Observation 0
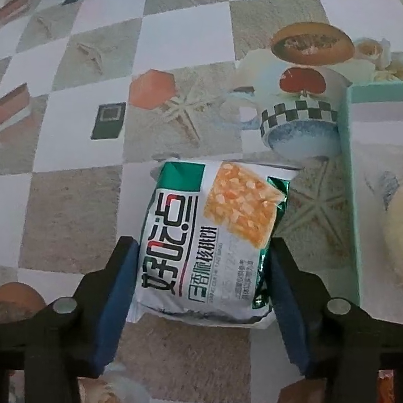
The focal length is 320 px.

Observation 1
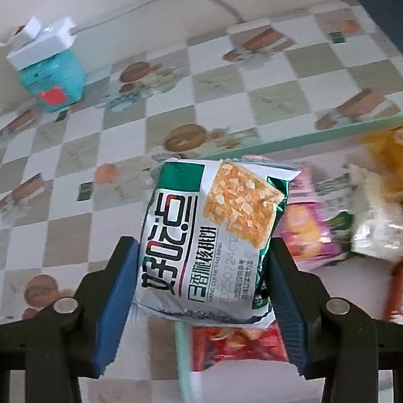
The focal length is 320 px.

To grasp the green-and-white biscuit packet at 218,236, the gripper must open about 1.9 inches.
